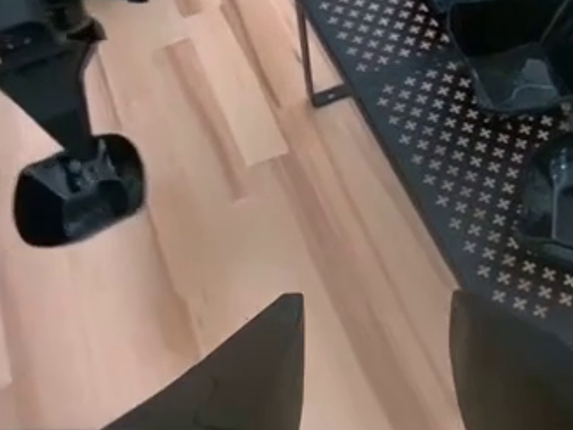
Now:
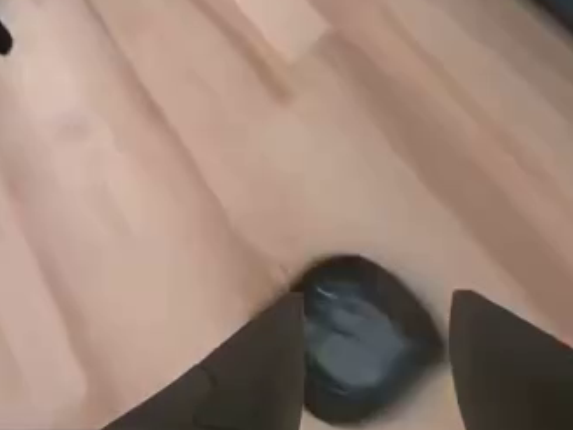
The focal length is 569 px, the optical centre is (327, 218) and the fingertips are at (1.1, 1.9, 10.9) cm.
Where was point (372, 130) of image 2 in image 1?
[297, 237]
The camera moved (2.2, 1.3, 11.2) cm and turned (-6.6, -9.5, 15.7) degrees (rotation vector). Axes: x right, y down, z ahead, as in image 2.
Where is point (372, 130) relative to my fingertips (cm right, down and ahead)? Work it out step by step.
Match in image 1: (297, 237)
Lens distortion: small
With the camera's turn undone = (297, 237) rotated by (6.6, 9.5, -15.7) degrees = (388, 166)
Disparity in y = 166 - 130 = 36 px
Pixels from centre = 166 - 218 = -52 px
Depth = (focal length * move down - pixels from centre * move ahead) / disparity = (569 * 1.3 - (-52) * 11.2) / 36 = (739.7 - (-582.4)) / 36 = 1322.1 / 36 = 36.7 cm
Right of the camera = (x - centre x) * depth / focal length = (372 - 327) * 36.7 / 569 = 2.9 cm
Down from the camera = (y - centre y) * depth / focal length = (130 - 218) * 36.7 / 569 = -5.7 cm
From the fingertips = (right, down, depth) - fingertips = (2.9, -5.7, 36.7) - (1.1, 1.9, 10.9) = (1.8, -7.6, 25.8) cm
Would closing now pinch that exact spot? no
